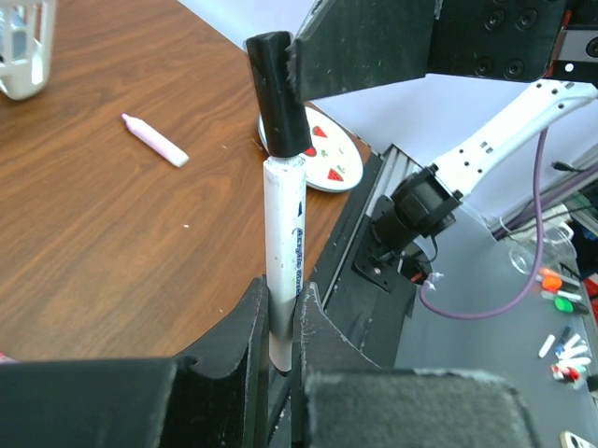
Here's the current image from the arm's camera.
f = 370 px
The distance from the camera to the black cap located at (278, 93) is 90 mm.
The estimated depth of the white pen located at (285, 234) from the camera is 111 mm.
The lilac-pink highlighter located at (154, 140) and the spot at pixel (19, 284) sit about 229 mm from each other.
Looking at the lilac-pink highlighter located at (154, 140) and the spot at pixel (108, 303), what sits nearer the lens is the spot at pixel (108, 303).
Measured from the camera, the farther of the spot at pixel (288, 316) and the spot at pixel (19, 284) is the spot at pixel (19, 284).
